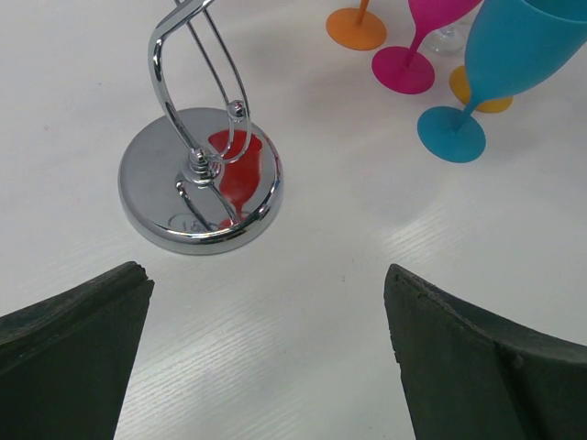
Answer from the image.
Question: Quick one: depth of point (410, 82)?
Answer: 0.454 m.

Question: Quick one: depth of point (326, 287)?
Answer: 0.334 m.

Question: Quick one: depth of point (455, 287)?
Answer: 0.351 m.

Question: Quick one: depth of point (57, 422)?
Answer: 0.086 m.

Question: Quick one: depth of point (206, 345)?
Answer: 0.300 m.

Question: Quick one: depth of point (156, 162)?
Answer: 0.343 m.

